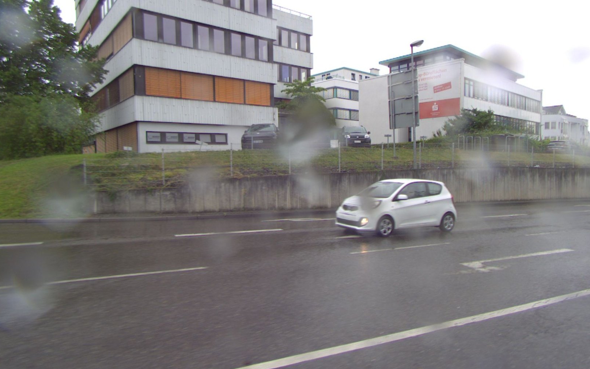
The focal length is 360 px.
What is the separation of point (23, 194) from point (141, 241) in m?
4.12

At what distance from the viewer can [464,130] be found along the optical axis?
1421 inches

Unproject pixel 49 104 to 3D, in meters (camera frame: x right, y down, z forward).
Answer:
(-11.42, -3.57, 16.14)

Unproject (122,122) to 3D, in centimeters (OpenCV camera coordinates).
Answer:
(-1145, -392, 2326)

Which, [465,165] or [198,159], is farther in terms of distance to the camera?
[465,165]

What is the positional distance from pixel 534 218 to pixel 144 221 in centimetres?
1386

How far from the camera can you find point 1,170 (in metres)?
13.3

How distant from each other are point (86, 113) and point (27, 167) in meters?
5.73

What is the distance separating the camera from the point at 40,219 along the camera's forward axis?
1060 cm

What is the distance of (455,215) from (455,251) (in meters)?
1.01

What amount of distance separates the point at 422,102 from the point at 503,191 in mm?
23011

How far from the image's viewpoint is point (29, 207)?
1104 centimetres

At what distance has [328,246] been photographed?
15708 millimetres

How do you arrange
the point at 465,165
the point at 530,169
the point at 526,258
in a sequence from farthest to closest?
the point at 530,169, the point at 465,165, the point at 526,258

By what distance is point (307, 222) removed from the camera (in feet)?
49.9

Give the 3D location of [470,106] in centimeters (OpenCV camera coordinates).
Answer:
(1755, -752, 3676)

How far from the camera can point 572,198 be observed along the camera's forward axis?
80.1 feet

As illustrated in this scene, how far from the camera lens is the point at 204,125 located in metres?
23.8

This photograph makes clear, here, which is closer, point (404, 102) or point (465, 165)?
point (404, 102)

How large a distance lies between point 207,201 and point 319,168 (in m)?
5.15

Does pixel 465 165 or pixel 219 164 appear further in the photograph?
pixel 465 165

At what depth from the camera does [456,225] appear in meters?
10.8

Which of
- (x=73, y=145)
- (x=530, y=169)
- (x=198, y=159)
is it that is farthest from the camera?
(x=530, y=169)
